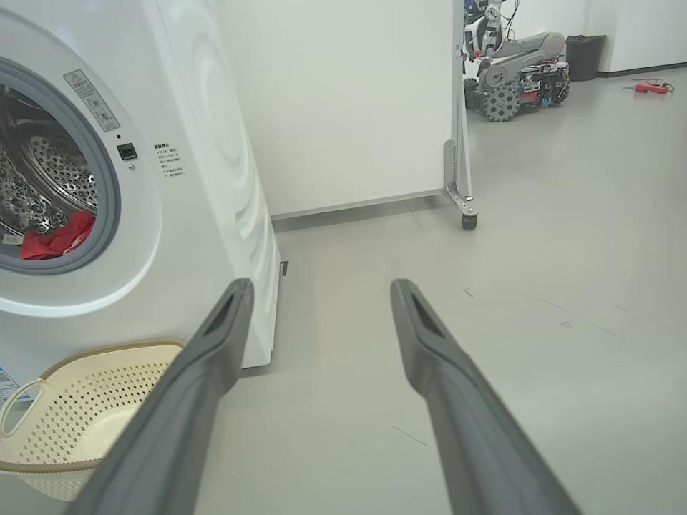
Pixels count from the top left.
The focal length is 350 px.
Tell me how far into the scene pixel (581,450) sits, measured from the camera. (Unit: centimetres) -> 52.6 centimetres.
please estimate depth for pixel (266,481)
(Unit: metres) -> 0.521 metres.
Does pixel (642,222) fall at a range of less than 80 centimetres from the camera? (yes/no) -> No.
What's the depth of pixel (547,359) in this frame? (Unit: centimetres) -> 68.4 centimetres.
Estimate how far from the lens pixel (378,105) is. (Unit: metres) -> 1.071 metres.
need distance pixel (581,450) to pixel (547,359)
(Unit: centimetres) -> 18.6 centimetres.
